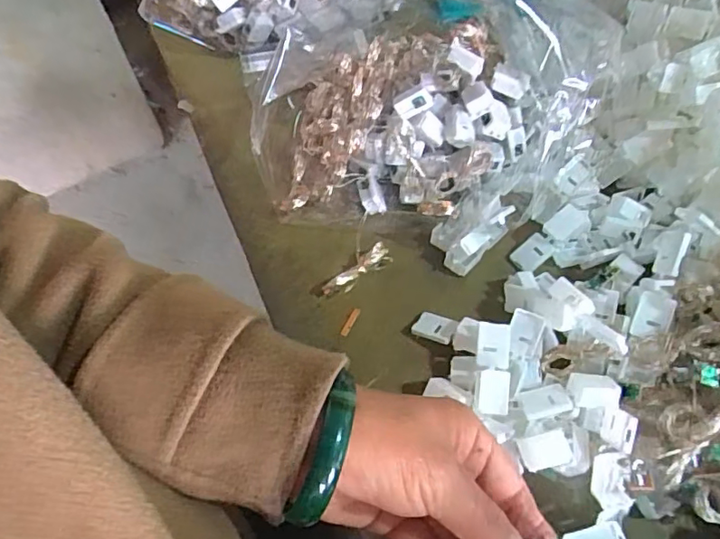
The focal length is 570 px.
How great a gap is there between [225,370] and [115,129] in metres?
1.11

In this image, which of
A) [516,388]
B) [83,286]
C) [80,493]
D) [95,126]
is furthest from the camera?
[95,126]

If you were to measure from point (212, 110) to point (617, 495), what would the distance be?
400 mm

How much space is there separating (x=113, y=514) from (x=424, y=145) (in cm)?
31.1

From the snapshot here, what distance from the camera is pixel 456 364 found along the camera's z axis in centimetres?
34.9

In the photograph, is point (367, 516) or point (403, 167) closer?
point (367, 516)

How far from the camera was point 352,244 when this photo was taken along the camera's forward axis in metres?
0.40

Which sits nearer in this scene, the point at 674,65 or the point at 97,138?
the point at 674,65

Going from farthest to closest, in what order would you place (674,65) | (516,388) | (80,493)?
(674,65)
(516,388)
(80,493)

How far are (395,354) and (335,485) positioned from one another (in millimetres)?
143

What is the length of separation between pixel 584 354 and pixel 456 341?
0.247 ft

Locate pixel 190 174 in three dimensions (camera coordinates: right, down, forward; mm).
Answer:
(-392, -219, 1310)

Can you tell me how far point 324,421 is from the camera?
0.792ft

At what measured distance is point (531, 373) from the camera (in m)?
0.34

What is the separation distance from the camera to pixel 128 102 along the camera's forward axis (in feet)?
3.93

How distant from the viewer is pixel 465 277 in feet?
1.29

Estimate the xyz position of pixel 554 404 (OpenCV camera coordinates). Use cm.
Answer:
(10.9, 7.5, 31.6)

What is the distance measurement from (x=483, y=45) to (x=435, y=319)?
0.677ft

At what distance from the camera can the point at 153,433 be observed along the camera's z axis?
0.24 meters

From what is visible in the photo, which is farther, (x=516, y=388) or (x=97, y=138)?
(x=97, y=138)

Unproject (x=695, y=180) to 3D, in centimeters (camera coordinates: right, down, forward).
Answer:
(21.7, -5.8, 36.7)

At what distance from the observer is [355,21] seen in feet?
1.55

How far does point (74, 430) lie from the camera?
0.18 meters
